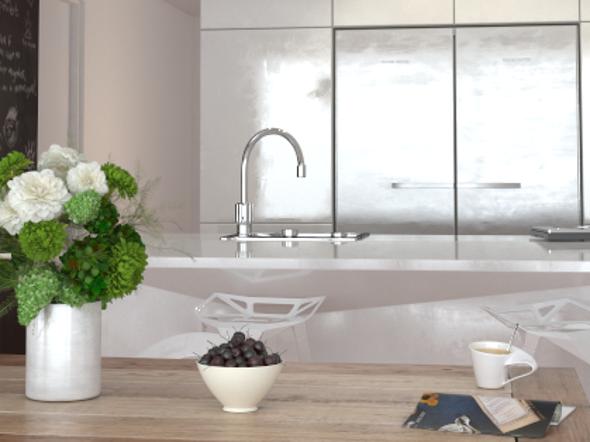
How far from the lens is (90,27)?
7914 millimetres

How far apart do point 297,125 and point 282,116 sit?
87 millimetres

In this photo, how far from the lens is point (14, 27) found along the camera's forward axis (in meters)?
6.63

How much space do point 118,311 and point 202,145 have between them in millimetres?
1985

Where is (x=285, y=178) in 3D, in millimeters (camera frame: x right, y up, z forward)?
(-46, 202, 5836)

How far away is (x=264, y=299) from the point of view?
154 inches

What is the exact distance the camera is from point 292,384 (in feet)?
7.76

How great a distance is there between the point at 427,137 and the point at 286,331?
6.47ft

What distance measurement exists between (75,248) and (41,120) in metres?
5.34

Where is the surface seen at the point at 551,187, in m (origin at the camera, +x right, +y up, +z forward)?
(1.16, 0.15, 5.66)

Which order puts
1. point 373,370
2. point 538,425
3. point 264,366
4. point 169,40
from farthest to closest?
1. point 169,40
2. point 373,370
3. point 264,366
4. point 538,425

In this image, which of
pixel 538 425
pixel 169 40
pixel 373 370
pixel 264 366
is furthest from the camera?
pixel 169 40

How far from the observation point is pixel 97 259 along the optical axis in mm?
2153

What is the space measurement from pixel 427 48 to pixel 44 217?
3826mm

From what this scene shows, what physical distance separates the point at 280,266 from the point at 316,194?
6.34 ft

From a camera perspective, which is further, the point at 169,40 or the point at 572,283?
the point at 169,40

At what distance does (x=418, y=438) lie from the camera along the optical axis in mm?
1887

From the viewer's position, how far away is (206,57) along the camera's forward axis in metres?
5.87

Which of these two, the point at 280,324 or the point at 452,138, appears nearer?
the point at 280,324

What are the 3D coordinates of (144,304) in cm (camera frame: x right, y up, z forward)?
(-48, -26, 402)

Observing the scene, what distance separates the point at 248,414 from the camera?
2073 mm

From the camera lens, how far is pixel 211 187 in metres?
5.89

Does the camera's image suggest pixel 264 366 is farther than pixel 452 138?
No
